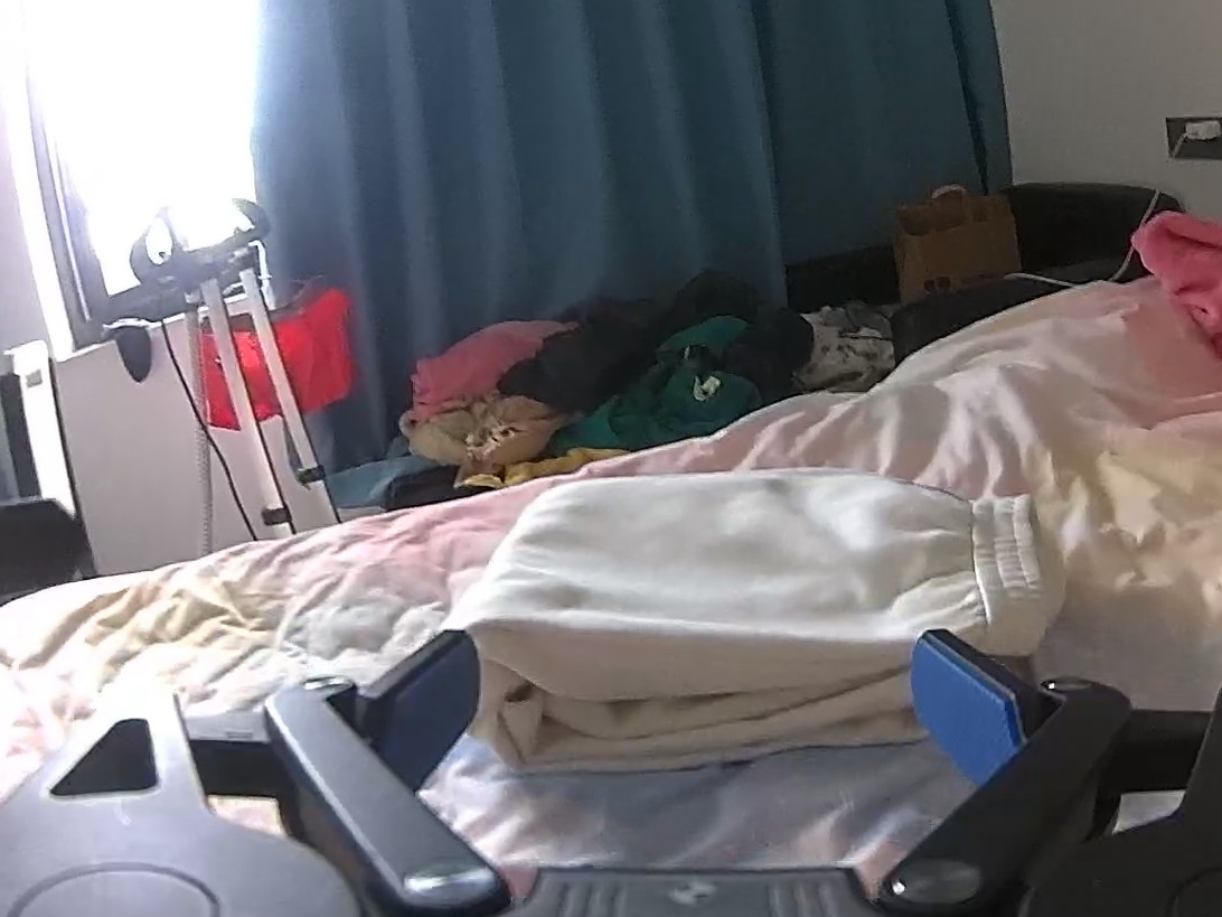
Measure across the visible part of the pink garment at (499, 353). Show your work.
Real span: about 34.3 cm
Opposite edges: (411, 398), (562, 323)
Apparent span = sqrt((562 - 411)^2 + (398 - 323)^2) = 169 px
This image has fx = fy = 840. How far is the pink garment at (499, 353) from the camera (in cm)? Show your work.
Depth = focal length * real span / apparent span = 840 * 34.3 / 169 = 170.5 cm
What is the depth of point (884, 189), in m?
1.881
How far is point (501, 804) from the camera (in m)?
0.418
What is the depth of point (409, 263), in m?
1.652
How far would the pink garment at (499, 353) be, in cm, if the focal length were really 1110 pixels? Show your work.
Depth = focal length * real span / apparent span = 1110 * 34.3 / 169 = 225.3 cm
